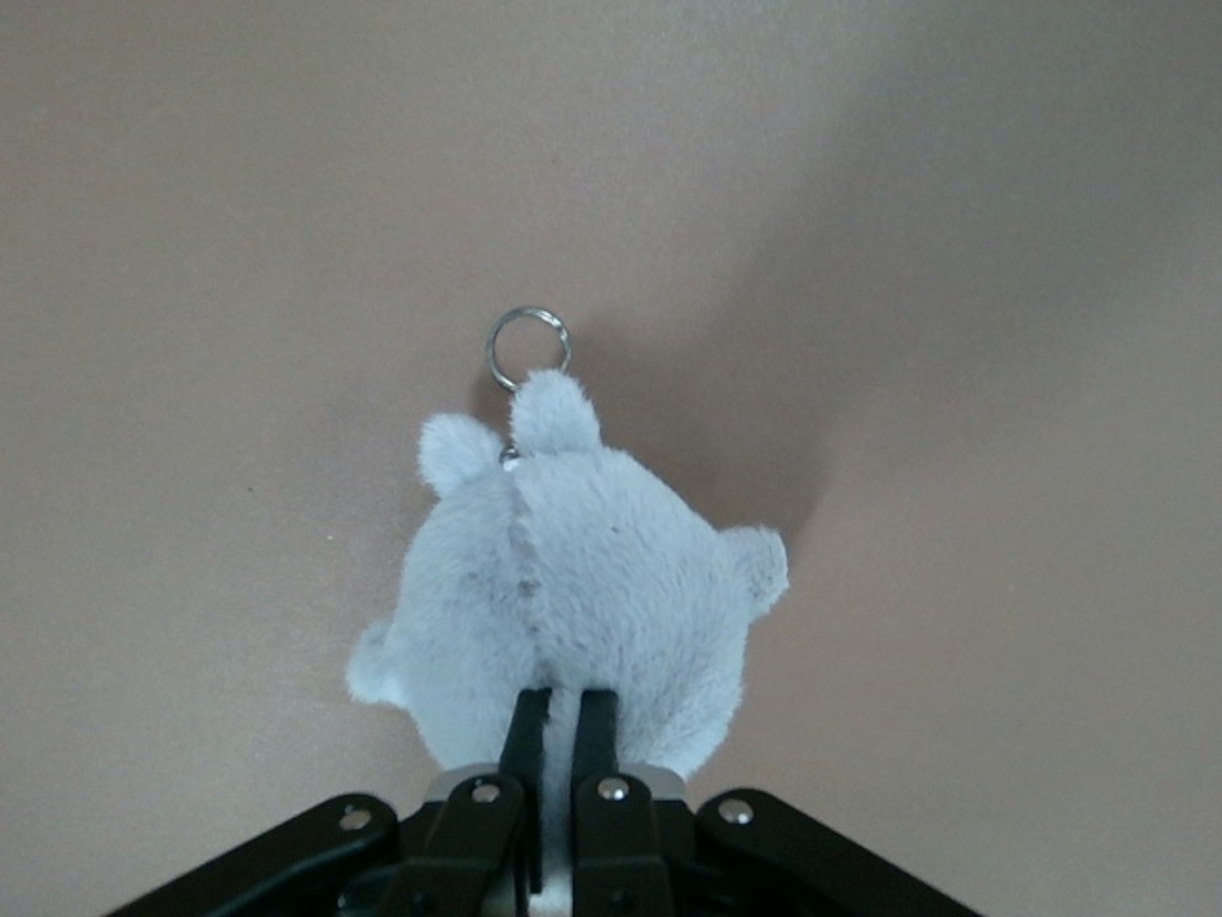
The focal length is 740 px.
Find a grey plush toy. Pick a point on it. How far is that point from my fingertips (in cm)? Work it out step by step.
Where the fingertips would meet: at (566, 730), depth ≈ 16.4 cm
Grey plush toy: at (562, 574), depth ≈ 15.4 cm
Forward = object depth - fingertip depth = 15.4 - 16.4 = -1.0 cm
Right of the fingertips ≈ 0.0 cm
Down from the fingertips ≈ -3.6 cm
Distance = sqrt(forward^2 + right^2 + down^2) = sqrt((-1.0)^2 + 0.0^2 + (-3.6)^2) = 3.7 cm
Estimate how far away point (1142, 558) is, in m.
0.22
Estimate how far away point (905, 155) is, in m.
0.20
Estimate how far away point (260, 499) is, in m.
0.23
